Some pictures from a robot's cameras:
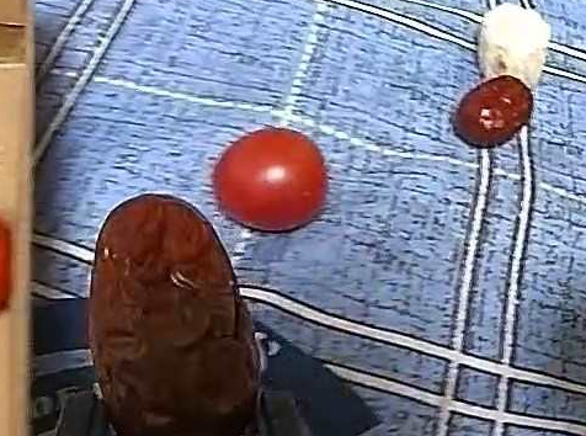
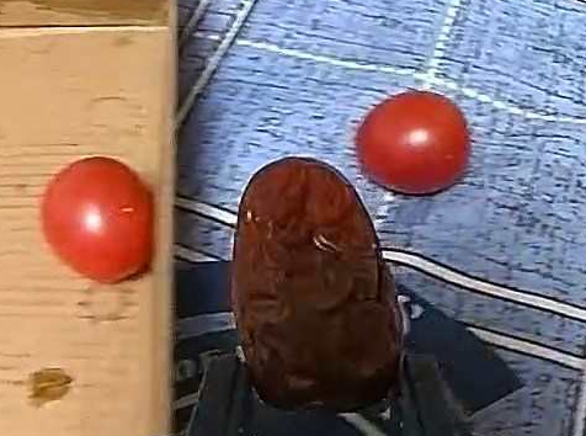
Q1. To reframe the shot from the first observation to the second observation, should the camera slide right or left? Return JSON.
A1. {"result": "left"}

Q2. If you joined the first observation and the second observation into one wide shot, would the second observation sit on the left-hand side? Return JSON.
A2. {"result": "yes"}

